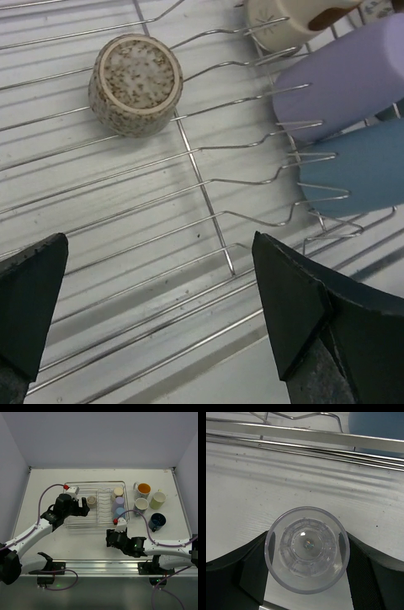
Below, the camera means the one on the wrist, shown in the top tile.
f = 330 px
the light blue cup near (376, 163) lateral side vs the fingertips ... right
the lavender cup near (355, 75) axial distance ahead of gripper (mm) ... 148
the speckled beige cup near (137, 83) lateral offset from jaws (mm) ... left 18
